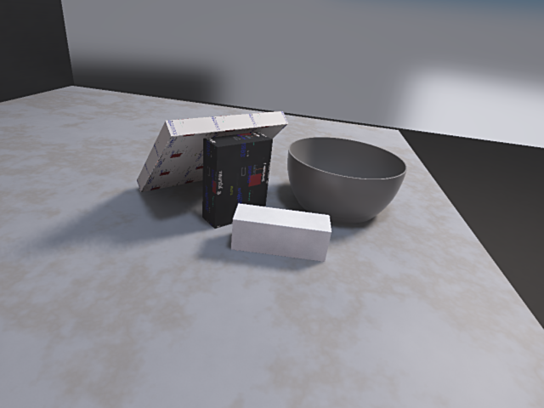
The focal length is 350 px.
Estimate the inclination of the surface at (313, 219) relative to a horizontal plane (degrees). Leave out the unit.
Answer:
0
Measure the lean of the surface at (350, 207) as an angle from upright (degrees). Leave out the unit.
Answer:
19
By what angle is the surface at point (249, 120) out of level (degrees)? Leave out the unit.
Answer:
44
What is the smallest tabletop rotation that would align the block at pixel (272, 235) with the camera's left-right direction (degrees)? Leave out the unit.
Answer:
5
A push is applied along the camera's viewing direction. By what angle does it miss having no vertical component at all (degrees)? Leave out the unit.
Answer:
28
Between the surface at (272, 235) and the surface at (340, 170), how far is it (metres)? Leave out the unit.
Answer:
0.27
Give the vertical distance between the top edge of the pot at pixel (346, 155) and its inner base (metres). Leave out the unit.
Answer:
0.08
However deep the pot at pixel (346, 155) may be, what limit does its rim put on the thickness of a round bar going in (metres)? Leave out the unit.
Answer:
0.18
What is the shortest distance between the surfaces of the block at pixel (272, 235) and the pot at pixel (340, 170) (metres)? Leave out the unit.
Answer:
0.04
